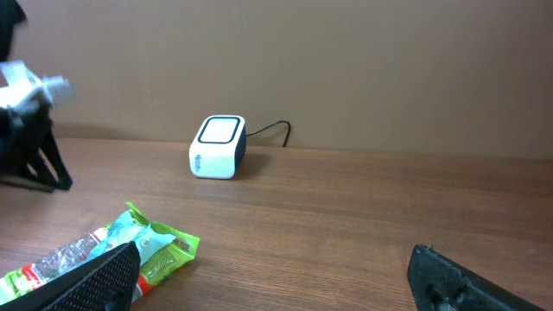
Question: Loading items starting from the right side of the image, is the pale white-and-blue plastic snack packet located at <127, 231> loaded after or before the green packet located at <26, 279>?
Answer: Before.

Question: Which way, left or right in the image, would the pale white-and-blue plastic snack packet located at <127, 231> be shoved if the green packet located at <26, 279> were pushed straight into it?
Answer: Right.

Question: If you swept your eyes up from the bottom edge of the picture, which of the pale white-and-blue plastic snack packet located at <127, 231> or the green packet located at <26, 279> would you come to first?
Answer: The green packet.

